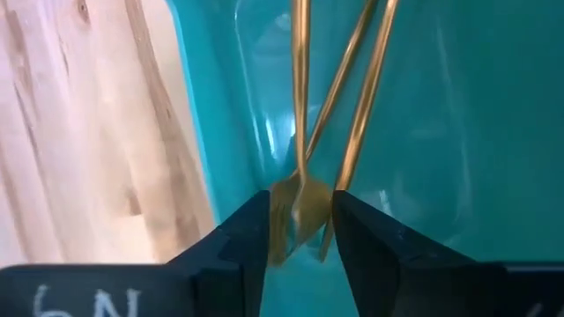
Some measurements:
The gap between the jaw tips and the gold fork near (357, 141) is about 5.2 cm.
